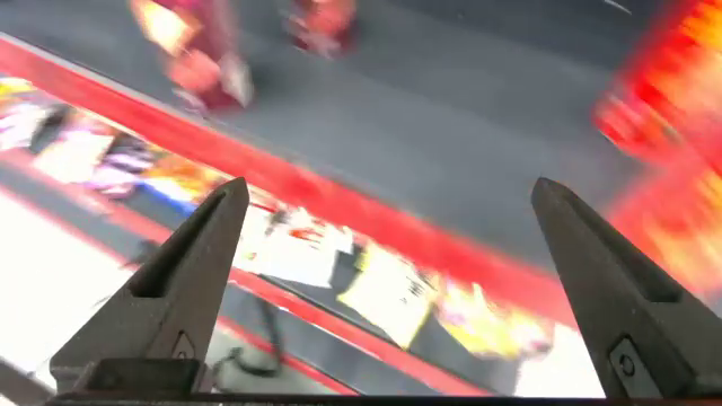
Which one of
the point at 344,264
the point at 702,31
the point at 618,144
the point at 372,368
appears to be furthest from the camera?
the point at 372,368

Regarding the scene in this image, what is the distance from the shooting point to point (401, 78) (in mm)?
395

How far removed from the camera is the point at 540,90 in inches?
15.73

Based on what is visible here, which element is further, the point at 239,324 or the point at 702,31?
the point at 239,324

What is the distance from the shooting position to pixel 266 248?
701mm

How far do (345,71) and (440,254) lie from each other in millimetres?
221

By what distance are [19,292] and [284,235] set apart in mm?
1018

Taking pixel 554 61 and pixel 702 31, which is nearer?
pixel 702 31

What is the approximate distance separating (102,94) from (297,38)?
20.5cm

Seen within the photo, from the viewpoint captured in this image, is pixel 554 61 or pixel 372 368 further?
pixel 372 368

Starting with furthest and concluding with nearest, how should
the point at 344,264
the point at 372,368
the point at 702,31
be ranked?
the point at 372,368, the point at 344,264, the point at 702,31

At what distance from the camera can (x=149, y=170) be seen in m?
0.775

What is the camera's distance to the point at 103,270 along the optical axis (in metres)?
1.163

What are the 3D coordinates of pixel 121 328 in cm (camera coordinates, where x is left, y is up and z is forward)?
(4.2, -2.2, 6.6)

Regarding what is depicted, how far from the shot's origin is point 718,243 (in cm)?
20.3

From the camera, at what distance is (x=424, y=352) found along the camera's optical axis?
0.635 meters

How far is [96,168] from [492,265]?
84.5 cm

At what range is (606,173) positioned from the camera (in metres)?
0.336

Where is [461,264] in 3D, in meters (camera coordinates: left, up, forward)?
(-0.083, -0.049, 0.296)

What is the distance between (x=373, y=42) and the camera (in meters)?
0.430

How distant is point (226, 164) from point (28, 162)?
0.773m

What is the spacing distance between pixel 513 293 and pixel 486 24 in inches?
13.22

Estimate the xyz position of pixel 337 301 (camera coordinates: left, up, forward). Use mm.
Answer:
(35, -177, 669)
